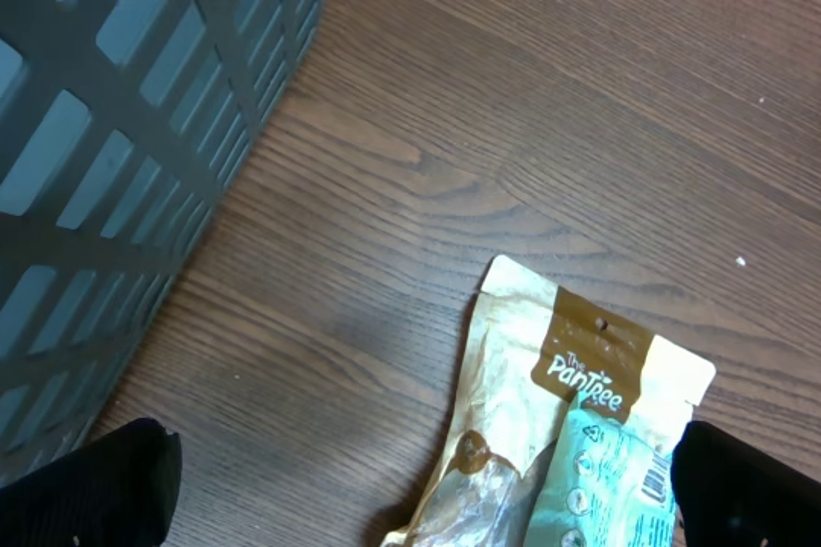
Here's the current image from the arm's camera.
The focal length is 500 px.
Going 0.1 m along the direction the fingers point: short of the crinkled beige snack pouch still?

Yes

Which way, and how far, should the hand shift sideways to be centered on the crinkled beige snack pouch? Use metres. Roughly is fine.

Right 0.08 m

